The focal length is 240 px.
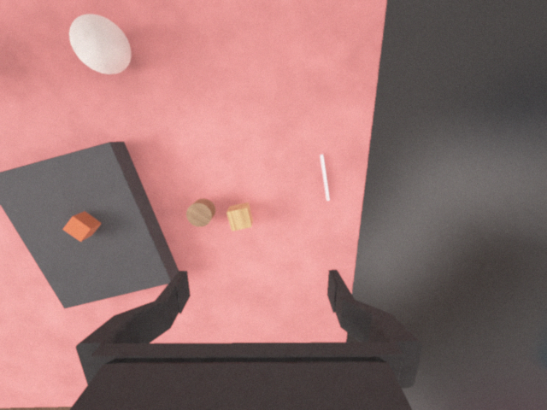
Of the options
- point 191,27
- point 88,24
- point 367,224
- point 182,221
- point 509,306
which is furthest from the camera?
point 509,306

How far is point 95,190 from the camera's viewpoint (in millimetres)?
312

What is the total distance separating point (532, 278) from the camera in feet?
4.922

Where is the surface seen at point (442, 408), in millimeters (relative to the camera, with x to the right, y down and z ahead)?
(1301, 1571, 1815)

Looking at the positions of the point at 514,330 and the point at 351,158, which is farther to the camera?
the point at 514,330

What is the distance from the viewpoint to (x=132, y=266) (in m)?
0.345

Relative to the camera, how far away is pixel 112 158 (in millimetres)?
301

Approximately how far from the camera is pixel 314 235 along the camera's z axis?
0.373 meters

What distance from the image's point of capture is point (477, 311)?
1562 mm

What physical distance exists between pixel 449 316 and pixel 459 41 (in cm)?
161.2

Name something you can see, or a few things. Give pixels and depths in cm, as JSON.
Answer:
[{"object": "cylinder", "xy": [201, 213], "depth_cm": 33.0}, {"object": "ball", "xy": [100, 43], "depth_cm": 24.8}, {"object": "block", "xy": [239, 216], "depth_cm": 33.0}, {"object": "box", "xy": [106, 197], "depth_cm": 31.5}]

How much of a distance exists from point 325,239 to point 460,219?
141.7 cm

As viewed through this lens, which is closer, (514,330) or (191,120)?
(191,120)

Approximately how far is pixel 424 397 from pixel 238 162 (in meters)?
2.404

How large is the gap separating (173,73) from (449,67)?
1389mm

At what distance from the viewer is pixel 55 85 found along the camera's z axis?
305 millimetres

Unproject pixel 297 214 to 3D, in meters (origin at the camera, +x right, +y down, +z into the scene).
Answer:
(0.036, 0.015, 0.362)

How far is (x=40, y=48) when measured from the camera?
293 millimetres
